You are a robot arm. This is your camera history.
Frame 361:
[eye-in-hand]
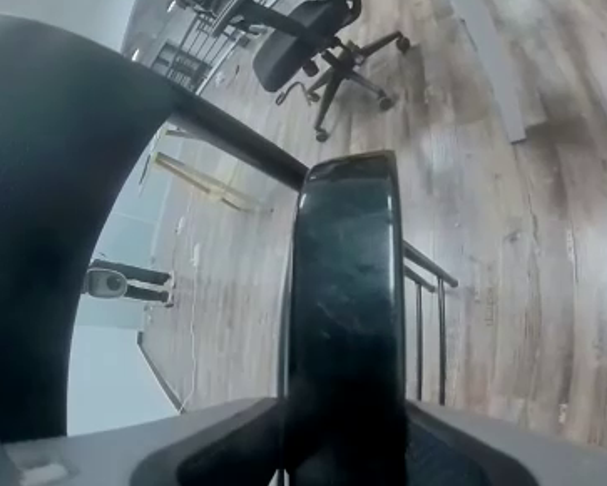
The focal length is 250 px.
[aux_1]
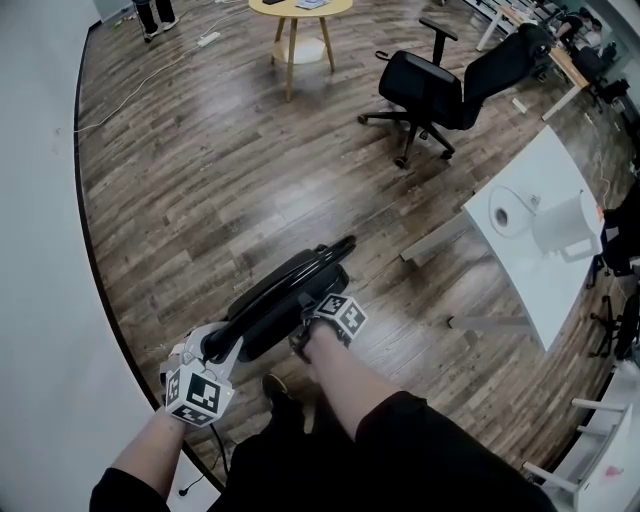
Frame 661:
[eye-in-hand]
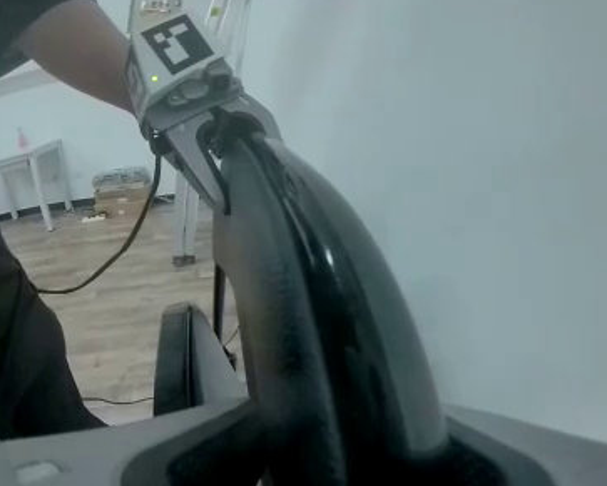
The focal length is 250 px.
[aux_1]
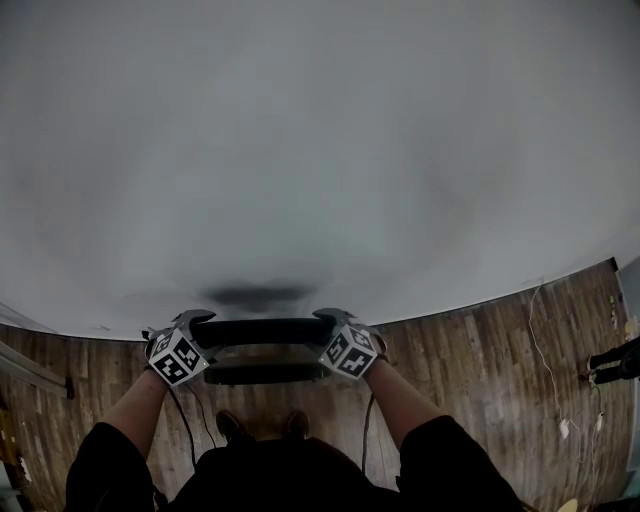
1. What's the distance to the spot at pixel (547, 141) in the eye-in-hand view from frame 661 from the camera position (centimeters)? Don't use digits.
eleven centimetres
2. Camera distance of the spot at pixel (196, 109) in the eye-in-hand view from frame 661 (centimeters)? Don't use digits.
twenty-three centimetres
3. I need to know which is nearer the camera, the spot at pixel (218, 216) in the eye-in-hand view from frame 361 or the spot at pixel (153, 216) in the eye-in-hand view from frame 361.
the spot at pixel (218, 216) in the eye-in-hand view from frame 361
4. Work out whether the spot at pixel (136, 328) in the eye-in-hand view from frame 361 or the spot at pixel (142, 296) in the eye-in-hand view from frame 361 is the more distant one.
the spot at pixel (136, 328) in the eye-in-hand view from frame 361
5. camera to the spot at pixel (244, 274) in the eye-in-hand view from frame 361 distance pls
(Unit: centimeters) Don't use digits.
one hundred fifty-eight centimetres
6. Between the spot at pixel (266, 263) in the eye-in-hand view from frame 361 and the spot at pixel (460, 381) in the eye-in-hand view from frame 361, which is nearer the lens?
the spot at pixel (460, 381) in the eye-in-hand view from frame 361
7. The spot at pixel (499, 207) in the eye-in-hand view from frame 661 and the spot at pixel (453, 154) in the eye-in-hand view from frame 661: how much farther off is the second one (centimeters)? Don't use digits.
four centimetres
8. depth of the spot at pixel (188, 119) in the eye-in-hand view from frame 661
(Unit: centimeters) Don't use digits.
twenty-three centimetres
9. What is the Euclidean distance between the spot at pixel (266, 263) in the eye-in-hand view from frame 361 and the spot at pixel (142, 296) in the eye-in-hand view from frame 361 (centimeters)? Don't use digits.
one hundred eighty-nine centimetres
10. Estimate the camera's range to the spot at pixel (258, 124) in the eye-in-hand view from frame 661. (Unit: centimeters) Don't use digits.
twenty-five centimetres
